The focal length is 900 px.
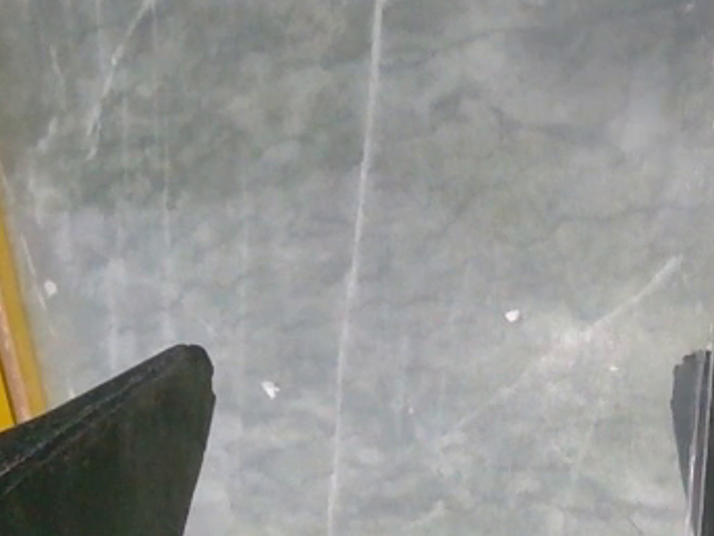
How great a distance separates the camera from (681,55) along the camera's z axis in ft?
0.549

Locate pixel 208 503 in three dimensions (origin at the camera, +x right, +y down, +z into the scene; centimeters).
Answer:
(-5.1, 8.3, 33.0)

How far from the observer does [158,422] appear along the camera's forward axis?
5.15 inches

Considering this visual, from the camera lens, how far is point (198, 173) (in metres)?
0.274

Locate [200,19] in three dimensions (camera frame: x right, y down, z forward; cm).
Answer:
(-4.2, -6.8, 25.2)

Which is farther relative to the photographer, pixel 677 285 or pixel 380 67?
pixel 380 67

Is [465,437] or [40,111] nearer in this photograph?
[465,437]

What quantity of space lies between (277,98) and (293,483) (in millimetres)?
124

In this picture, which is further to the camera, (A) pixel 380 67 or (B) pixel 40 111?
(B) pixel 40 111

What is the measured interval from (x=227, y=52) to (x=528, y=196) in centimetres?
9.7

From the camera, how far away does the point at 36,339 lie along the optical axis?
37.2cm

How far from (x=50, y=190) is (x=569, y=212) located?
20.3 cm

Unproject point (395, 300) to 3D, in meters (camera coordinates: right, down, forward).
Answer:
(0.011, 0.008, 0.238)

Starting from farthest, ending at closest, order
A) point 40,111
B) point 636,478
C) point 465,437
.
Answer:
1. point 40,111
2. point 465,437
3. point 636,478

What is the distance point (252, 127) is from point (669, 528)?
5.91 inches

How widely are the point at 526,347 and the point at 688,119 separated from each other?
7.0cm

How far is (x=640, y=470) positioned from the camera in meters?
0.205

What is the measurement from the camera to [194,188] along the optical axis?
27.7cm

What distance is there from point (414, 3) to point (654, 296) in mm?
85

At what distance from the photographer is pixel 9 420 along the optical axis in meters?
0.385

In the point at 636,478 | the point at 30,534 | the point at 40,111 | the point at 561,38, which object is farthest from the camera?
the point at 40,111

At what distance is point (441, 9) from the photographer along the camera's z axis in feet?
0.658

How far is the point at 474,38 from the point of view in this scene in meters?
0.197
